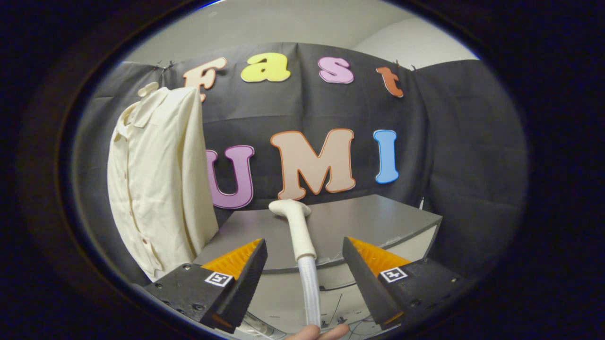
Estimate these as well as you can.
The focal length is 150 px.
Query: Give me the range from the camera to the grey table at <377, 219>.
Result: 331 millimeters
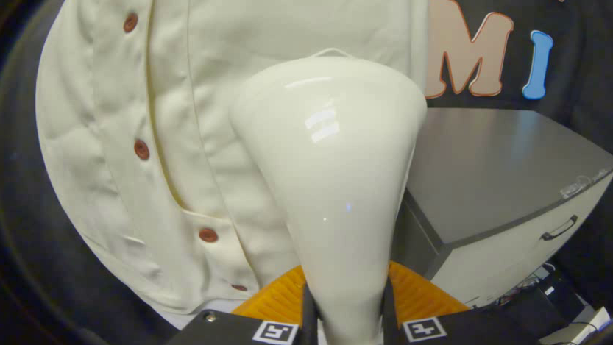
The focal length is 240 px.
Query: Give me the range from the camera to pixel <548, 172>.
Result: 189 millimeters
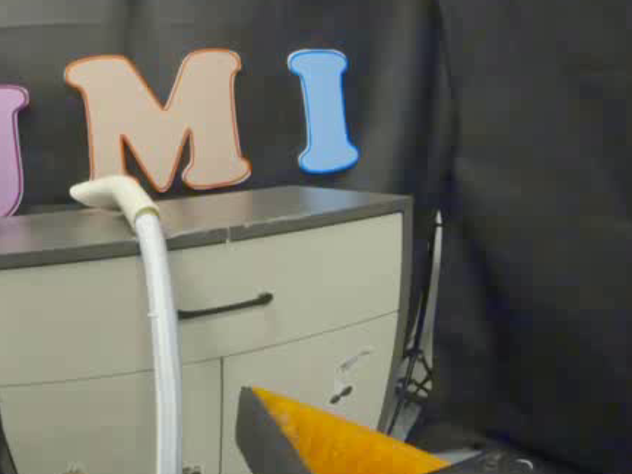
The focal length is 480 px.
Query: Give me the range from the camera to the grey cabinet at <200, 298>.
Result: 473 millimeters
